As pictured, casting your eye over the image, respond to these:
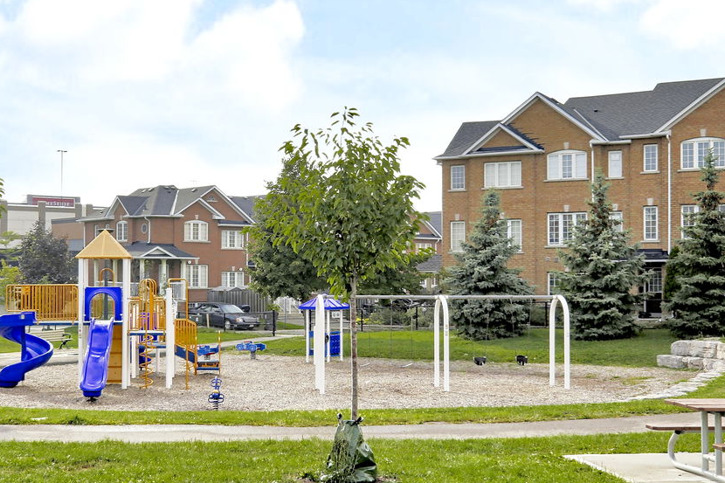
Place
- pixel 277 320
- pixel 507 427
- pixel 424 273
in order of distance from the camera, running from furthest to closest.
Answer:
pixel 277 320
pixel 424 273
pixel 507 427

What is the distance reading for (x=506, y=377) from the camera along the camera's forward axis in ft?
83.9

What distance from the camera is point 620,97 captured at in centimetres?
4821

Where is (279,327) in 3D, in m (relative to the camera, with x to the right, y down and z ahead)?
(-4.94, 5.07, 52.10)

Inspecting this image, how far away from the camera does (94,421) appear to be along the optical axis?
50.5 ft

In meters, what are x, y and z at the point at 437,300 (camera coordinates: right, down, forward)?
(2.04, 1.60, 24.27)

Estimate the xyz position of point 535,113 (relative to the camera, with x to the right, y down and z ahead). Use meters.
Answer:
(9.07, -6.75, 46.11)

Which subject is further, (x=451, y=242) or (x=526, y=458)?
(x=451, y=242)

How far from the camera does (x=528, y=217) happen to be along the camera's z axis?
46143 millimetres

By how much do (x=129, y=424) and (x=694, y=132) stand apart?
35.5 meters

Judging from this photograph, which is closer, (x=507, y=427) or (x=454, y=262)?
(x=507, y=427)

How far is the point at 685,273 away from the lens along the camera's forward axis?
35.7m

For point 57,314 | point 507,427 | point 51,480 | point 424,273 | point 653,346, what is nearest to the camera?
point 51,480

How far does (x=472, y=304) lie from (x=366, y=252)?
25.4 metres

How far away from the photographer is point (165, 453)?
38.3 feet

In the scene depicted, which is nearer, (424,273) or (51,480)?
(51,480)

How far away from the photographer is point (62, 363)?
29713mm

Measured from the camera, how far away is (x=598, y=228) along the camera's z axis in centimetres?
3819

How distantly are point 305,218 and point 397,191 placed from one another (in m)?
1.29

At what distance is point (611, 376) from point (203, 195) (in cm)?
4412

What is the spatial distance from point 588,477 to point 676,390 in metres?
11.5

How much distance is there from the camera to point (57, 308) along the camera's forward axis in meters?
28.1

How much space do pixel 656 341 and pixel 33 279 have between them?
46.9 m
